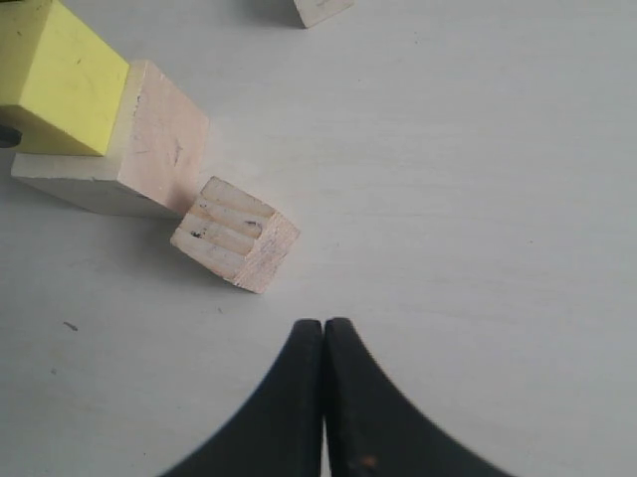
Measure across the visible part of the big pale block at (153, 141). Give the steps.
True span ≈ 11.1 cm
Opposite edges: (75, 204), (197, 107)
Apparent span = √((197 − 75)² + (204 − 107)²) = 156 px
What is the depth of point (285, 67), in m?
0.37
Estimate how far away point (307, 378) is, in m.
0.09
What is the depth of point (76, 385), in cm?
34.4
